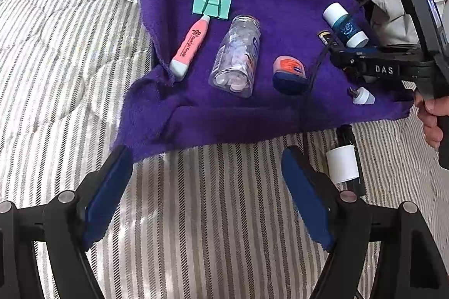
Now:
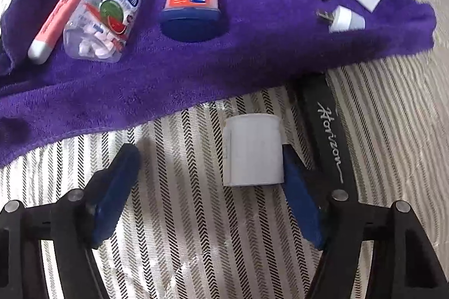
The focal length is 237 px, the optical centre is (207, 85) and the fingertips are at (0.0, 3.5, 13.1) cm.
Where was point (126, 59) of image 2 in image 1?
[252, 97]
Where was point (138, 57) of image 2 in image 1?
[257, 97]
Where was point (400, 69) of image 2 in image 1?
[387, 128]
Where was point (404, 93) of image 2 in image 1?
[388, 143]
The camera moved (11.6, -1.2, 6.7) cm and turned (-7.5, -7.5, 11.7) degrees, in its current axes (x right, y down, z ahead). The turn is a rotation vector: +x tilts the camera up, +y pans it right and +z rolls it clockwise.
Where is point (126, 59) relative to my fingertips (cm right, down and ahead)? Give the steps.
Same point in image 1: (252, 97)
Lens distortion: small
Without the rotation = (252, 97) rotated by (7.5, 7.5, -11.7) degrees = (284, 53)
Parallax in x = 284 − 126 = 158 px
Pixels from centre = 284 − 207 = 77 px
Depth = (focal length × move right − pixels from centre × move ahead) / parallax = (237 × 11.6 − 77 × 6.7) / 158 = (2749.2 − 515.9) / 158 = 2233.3 / 158 = 14.1 cm
Right of the camera ≈ -5.0 cm
Down from the camera ≈ -1.6 cm
Offset = (right, down, depth) − fingertips = (-5.0, -1.6, 14.1) − (0.0, 3.5, 13.1) = (-5.0, -5.1, 1.0) cm
Between the fingers? no
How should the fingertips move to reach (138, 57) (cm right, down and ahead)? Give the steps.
Same point in image 1: (257, 97)
Lens distortion: small
Without the rotation = (257, 97) rotated by (7.5, 7.5, -11.7) degrees = (289, 52)
Parallax in x = 289 − 138 = 151 px
Pixels from centre = 289 − 207 = 82 px
Depth = (focal length × move right − pixels from centre × move ahead) / parallax = (237 × 11.6 − 82 × 6.7) / 151 = (2749.2 − 549.4) / 151 = 2199.8 / 151 = 14.6 cm
Right of the camera ≈ -4.4 cm
Down from the camera ≈ -1.8 cm
Offset = (right, down, depth) − fingertips = (-4.4, -1.8, 14.6) − (0.0, 3.5, 13.1) = (-4.4, -5.3, 1.5) cm
Between the fingers? no
